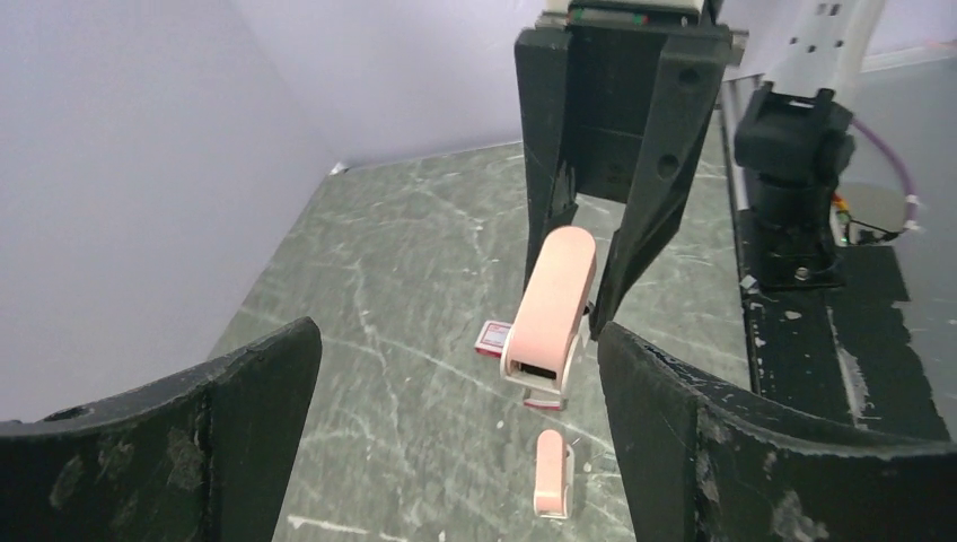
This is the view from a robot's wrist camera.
Prompt: Is the red-and-white box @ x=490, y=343 at a distance of less than 20 cm from the tips of the gripper fingers? (yes/no)
Response: no

